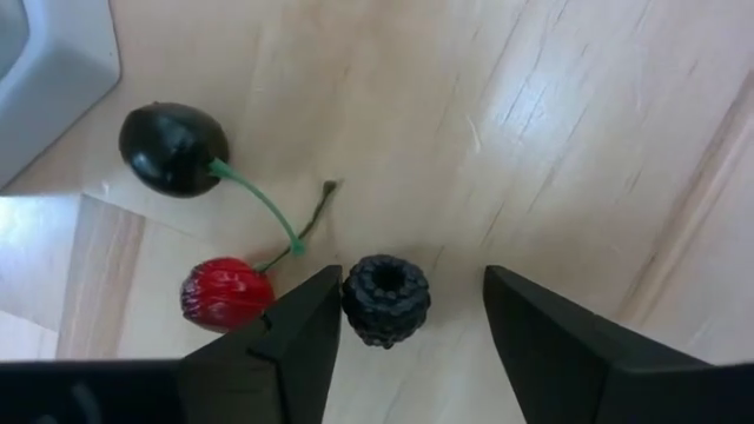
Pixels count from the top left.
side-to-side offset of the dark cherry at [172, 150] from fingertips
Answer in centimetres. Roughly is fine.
6 left
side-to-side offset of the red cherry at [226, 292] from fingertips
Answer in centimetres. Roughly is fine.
5 left
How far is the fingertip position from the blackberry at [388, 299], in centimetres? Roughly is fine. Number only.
1
